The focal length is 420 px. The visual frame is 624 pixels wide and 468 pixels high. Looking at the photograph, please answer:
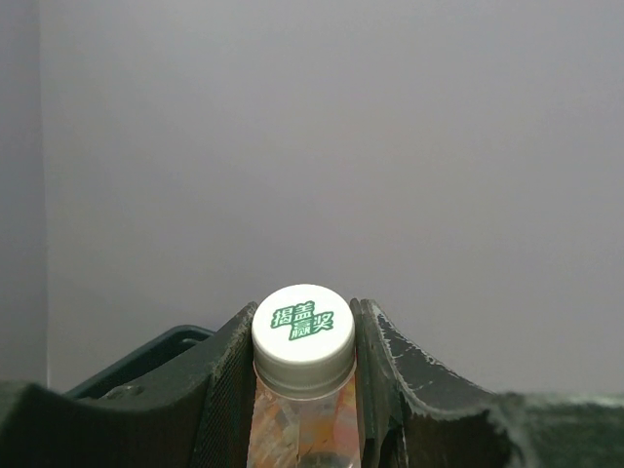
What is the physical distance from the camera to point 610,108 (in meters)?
0.35

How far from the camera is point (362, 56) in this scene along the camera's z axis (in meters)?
0.40

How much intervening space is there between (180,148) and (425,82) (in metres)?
0.27

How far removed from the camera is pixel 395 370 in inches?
3.22

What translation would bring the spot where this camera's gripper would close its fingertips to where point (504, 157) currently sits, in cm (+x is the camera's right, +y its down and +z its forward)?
(18.3, -9.9, 24.0)

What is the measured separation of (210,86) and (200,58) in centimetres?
2.9

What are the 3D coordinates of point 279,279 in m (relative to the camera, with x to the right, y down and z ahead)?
(-0.037, 0.052, 0.484)

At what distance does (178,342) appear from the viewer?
502mm

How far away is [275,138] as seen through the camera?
1.455ft

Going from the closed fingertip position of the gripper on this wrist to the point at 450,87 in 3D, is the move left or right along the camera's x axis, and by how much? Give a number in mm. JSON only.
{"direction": "right", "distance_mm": 130}

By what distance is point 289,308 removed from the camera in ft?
0.39

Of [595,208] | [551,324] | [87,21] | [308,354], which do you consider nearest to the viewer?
[308,354]

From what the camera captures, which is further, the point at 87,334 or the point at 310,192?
the point at 87,334

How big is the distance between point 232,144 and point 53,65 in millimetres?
229

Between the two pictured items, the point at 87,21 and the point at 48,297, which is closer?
the point at 87,21

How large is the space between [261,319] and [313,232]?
0.34 meters

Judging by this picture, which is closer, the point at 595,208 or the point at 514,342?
the point at 595,208

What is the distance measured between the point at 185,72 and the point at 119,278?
26.6 cm

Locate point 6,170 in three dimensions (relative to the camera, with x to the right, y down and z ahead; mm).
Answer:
(-338, -71, 481)

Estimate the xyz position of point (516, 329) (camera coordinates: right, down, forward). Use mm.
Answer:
(216, 101, 428)

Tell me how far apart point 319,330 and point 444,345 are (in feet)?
1.25

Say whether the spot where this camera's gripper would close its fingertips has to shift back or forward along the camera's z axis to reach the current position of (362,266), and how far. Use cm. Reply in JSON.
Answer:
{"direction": "forward", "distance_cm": 30.6}

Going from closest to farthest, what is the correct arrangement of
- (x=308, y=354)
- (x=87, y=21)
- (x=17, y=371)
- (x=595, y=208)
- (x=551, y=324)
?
(x=308, y=354) < (x=595, y=208) < (x=551, y=324) < (x=87, y=21) < (x=17, y=371)

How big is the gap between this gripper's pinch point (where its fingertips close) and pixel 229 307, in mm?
381

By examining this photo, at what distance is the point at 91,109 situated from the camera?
0.49 m

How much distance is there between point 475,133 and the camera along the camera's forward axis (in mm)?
390

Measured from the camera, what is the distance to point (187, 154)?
0.47 m
